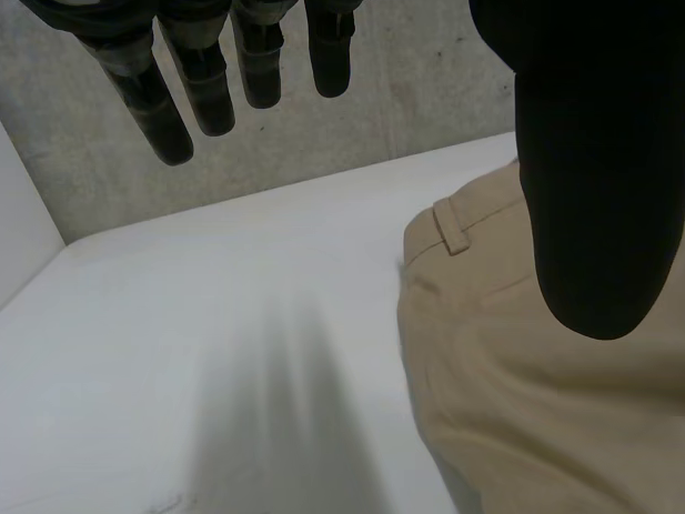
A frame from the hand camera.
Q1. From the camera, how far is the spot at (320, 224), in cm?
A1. 53.8cm, roughly.

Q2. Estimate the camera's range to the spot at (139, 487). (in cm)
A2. Looks like 23.0cm.

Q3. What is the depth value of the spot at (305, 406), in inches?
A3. Its depth is about 10.3in.

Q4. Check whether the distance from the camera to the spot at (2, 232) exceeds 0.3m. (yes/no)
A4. yes

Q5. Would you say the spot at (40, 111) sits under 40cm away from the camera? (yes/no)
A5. no

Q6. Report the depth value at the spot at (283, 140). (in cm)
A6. Close to 71.5cm.

